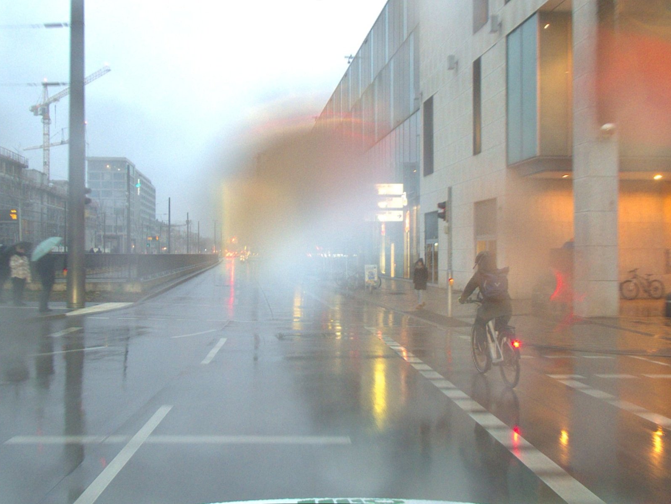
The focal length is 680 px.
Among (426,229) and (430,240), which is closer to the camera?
(430,240)

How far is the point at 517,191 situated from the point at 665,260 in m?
6.18

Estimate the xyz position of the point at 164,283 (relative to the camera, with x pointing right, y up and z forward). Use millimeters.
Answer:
(-7982, -1401, 31351)

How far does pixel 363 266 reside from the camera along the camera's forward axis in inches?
1190

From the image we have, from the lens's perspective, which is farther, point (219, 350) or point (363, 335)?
point (363, 335)

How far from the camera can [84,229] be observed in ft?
60.1

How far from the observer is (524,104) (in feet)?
77.0

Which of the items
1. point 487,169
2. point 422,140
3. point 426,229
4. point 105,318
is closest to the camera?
point 105,318

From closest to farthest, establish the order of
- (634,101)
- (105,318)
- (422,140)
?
(105,318) → (634,101) → (422,140)

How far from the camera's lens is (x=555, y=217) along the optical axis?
81.4ft

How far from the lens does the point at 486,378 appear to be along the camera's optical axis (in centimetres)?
863

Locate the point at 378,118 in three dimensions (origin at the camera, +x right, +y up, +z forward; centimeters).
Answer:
(302, 898, 4797)

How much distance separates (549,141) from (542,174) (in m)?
1.71

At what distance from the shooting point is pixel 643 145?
22.4m

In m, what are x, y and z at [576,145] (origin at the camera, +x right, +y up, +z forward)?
(7.59, 3.18, 21.52)

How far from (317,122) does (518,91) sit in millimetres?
9375

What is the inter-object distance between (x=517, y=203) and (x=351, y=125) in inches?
339

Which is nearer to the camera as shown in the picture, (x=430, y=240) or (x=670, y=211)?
(x=670, y=211)

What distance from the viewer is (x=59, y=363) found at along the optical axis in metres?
17.2

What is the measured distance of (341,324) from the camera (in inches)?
1373

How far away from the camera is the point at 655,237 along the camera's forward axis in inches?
997

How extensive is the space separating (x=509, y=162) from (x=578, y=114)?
4.98 metres

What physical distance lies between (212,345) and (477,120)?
18996 millimetres
